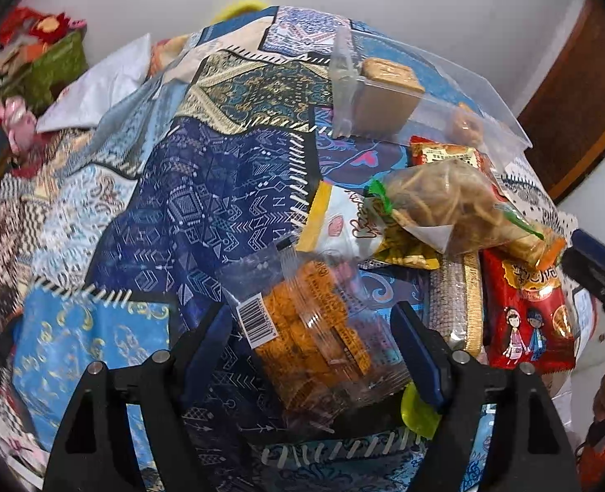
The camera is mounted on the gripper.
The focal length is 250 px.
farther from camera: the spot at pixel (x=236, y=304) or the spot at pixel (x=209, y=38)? The spot at pixel (x=209, y=38).
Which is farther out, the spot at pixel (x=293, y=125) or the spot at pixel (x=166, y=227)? The spot at pixel (x=293, y=125).
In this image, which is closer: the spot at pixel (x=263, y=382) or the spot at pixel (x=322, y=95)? The spot at pixel (x=263, y=382).
